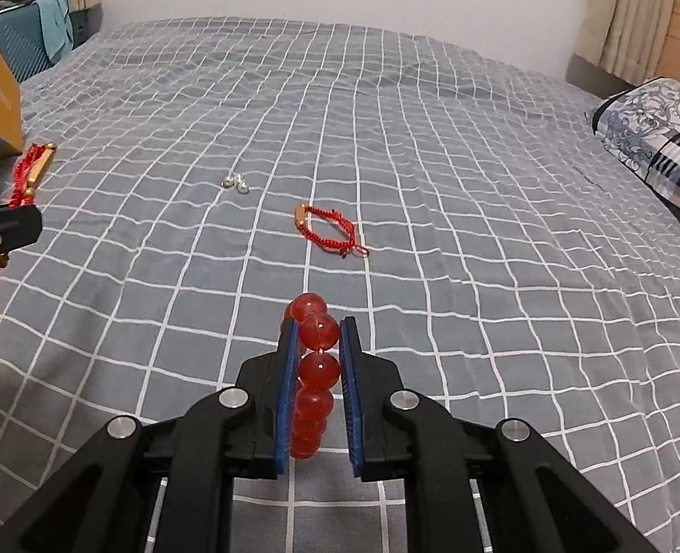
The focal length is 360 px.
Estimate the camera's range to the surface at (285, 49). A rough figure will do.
32 in.
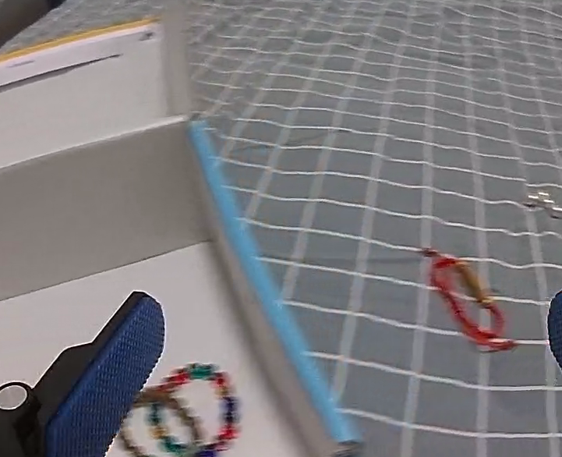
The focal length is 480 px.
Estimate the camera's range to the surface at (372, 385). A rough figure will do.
12 in.
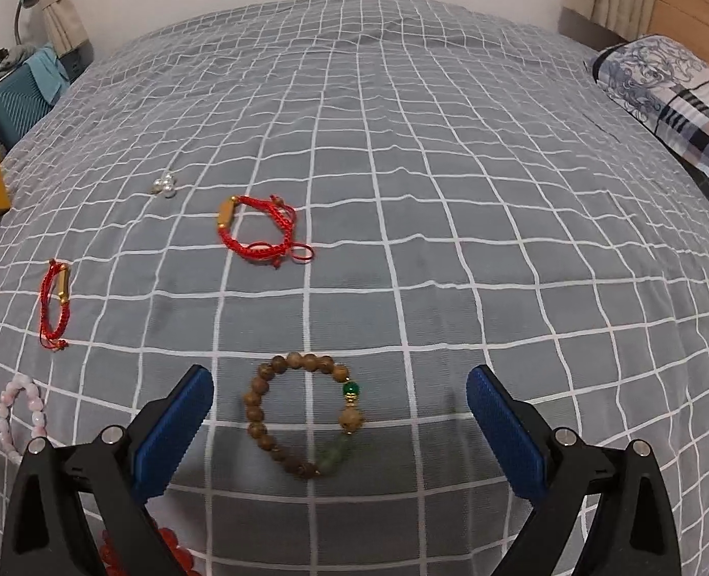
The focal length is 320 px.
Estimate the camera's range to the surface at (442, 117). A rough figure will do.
13 in.
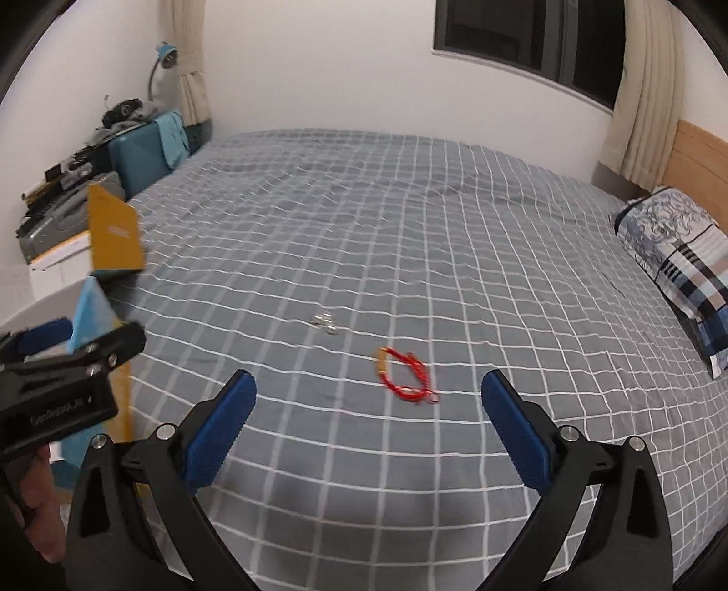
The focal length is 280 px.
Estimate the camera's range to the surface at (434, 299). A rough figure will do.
15 in.
